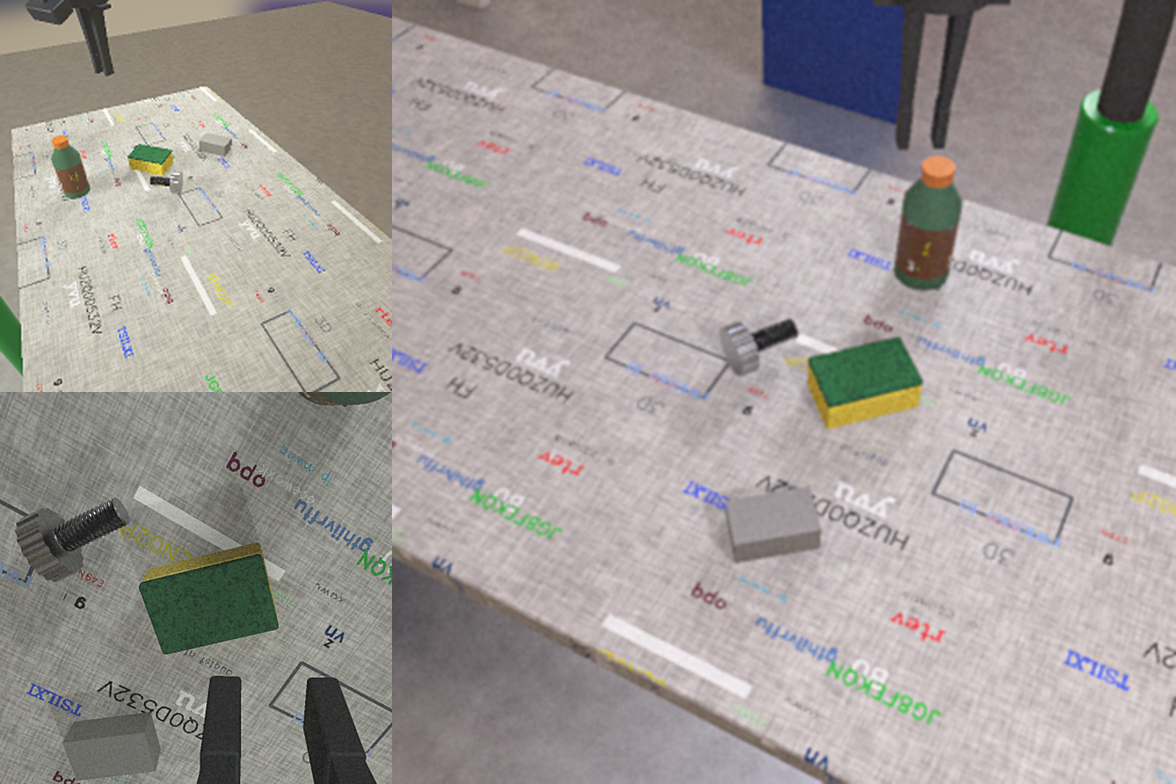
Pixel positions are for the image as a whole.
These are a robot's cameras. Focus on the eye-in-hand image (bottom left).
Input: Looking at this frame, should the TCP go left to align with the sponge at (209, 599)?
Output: Yep.
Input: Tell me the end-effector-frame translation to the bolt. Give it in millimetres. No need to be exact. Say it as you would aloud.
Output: One hundred twenty-nine millimetres left / two millimetres up / two hundred one millimetres forward.
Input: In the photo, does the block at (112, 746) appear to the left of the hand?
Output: Yep.
